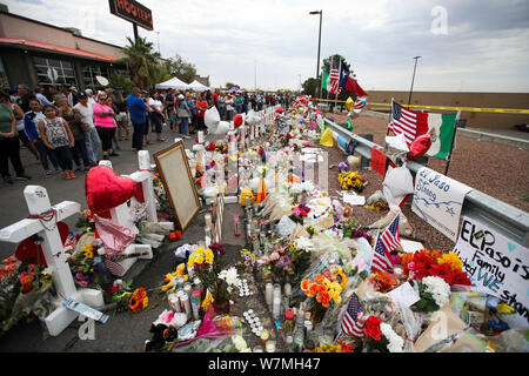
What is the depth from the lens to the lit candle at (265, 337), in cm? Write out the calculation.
Edge pixels: (264, 329), (264, 344)
Physical span parallel to the image plane: about 13.7 cm
Span in the image = 344 - 329 = 15 px
Focal length: about 240 px
Depth = focal length * physical span / span in the image = 240 * 13.7 / 15 = 219.2 cm
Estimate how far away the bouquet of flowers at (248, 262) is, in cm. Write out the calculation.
Edge pixels: (246, 248), (246, 273)
Physical span parallel to the image plane: about 31.4 cm
Span in the image = 273 - 248 = 25 px
Depth = focal length * physical span / span in the image = 240 * 31.4 / 25 = 301.4 cm
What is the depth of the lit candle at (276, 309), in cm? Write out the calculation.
Edge pixels: (276, 297), (276, 319)
Physical span parallel to the image plane: about 22.2 cm
Span in the image = 319 - 297 = 22 px
Depth = focal length * physical span / span in the image = 240 * 22.2 / 22 = 242.2 cm
